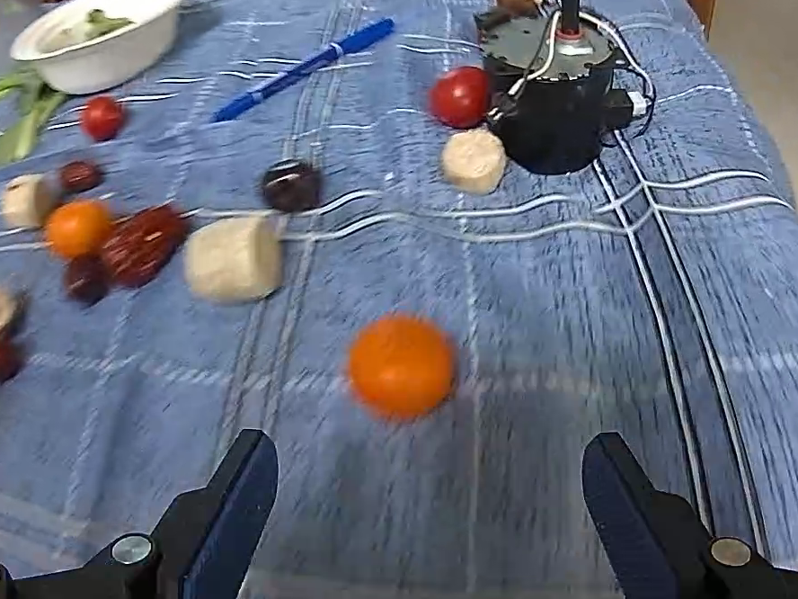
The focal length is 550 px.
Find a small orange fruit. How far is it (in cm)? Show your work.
Position in the image: (403, 361)
Edges: (353, 391), (448, 343)
Size in the image = sqrt((448 - 353)^2 + (391 - 343)^2) = 106 px
Real size: about 3.3 cm
Depth = focal length * real size / size in the image = 550 * 3.3 / 106 = 17.1 cm
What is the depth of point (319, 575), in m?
0.15
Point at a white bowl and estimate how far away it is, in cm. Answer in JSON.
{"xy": [78, 68], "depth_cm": 31.4}
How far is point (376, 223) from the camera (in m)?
0.23
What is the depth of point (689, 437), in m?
0.15
